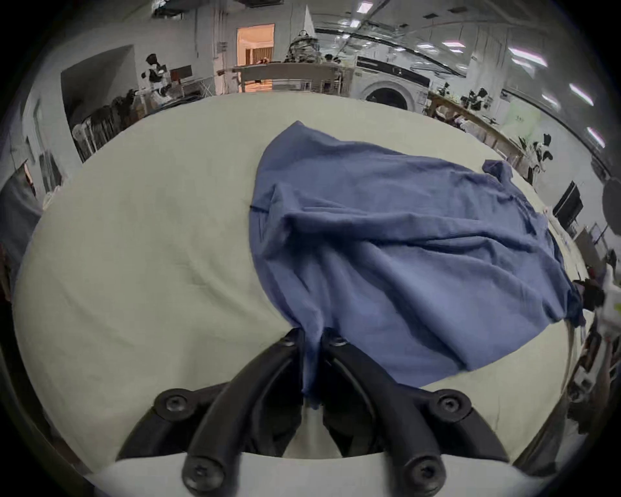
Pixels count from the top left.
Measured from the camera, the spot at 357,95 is 39.4 inches away.
